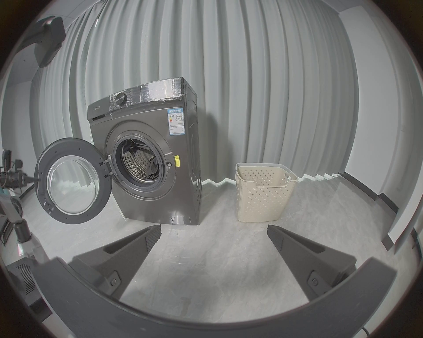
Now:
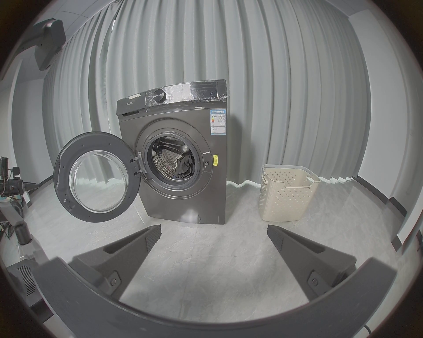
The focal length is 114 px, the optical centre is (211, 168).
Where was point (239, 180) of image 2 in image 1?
[217, 179]
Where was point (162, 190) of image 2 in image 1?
[133, 191]
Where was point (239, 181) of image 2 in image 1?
[217, 180]
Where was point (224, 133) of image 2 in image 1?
[183, 132]
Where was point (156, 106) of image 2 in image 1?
[119, 109]
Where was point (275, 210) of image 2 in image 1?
[249, 211]
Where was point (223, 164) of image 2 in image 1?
[185, 164]
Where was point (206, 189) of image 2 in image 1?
[173, 190]
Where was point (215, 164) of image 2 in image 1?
[177, 165]
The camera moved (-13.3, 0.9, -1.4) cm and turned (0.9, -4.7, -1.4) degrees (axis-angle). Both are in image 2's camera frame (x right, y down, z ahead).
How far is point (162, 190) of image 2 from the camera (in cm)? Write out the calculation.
Match in image 1: (133, 191)
Lens distortion: too large to triangulate
Depth by eye: about 66.3 cm
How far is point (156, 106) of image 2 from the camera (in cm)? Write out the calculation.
Match in image 1: (119, 109)
Lens distortion: too large to triangulate
Depth by eye: about 45.8 cm
